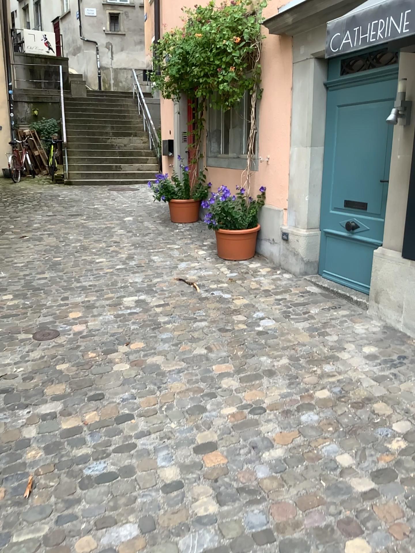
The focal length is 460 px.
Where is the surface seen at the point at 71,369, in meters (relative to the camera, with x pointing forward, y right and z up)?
(2.97, -0.87, -0.64)

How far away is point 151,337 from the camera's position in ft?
11.2

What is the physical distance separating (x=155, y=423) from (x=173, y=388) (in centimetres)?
33

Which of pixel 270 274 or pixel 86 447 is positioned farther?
pixel 270 274

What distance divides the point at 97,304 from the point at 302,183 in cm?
230

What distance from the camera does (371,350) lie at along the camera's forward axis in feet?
10.4

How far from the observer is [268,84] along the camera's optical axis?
194 inches

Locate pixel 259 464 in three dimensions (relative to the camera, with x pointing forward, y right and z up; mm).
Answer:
(2154, 246, -907)

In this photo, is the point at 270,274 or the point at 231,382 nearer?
the point at 231,382

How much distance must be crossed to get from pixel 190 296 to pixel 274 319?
86 cm

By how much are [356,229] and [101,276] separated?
2485 mm

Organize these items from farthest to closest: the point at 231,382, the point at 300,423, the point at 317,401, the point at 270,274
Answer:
the point at 270,274
the point at 231,382
the point at 317,401
the point at 300,423

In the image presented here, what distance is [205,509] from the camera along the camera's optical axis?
1.91 meters

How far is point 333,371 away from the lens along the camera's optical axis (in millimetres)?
2922

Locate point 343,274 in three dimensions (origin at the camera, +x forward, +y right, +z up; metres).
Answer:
(4.27, 1.27, -0.04)

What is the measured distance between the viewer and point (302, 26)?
4.19 m

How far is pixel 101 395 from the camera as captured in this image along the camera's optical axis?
8.86 feet

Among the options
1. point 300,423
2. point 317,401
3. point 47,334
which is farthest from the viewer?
point 47,334

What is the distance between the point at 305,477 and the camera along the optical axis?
207 cm

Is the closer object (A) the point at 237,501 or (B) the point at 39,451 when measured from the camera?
(A) the point at 237,501

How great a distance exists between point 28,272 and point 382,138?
357 cm

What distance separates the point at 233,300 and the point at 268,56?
271 centimetres

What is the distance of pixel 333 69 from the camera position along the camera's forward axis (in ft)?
13.5
